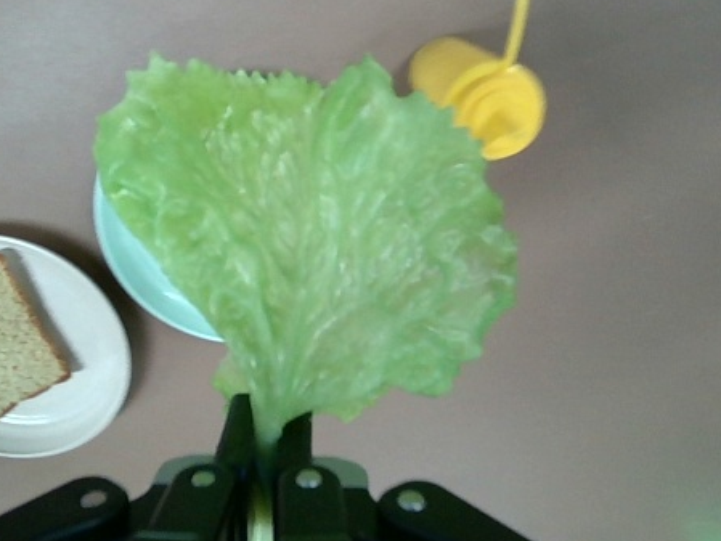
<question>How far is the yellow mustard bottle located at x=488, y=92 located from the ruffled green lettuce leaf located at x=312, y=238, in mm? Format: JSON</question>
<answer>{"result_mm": 166}</answer>
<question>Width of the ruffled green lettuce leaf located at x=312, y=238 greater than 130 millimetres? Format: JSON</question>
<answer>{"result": false}</answer>
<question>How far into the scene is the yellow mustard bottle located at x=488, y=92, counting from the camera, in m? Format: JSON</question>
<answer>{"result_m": 0.281}</answer>
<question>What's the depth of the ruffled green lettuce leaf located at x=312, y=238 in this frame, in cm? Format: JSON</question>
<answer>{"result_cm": 14.7}</answer>
